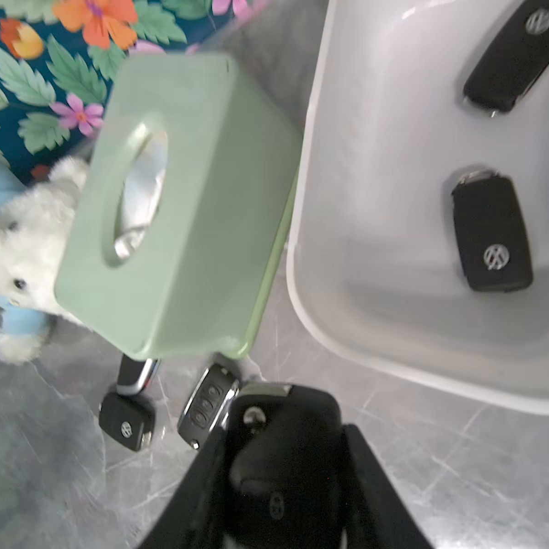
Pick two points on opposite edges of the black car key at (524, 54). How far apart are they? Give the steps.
Actual span ≈ 3.5 cm
Edge pixels: (497, 34), (545, 69)
Span in the image = sqrt((545 - 497)^2 + (69 - 34)^2) = 59 px
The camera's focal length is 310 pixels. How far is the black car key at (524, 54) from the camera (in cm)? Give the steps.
Distance = focal length * actual span / span in the image = 310 * 3.5 / 59 = 18.4 cm
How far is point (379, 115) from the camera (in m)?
0.227
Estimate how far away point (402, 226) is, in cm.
21.1
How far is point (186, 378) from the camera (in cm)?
27.5
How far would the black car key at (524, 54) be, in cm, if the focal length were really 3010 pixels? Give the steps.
Distance = focal length * actual span / span in the image = 3010 * 3.5 / 59 = 178.6 cm
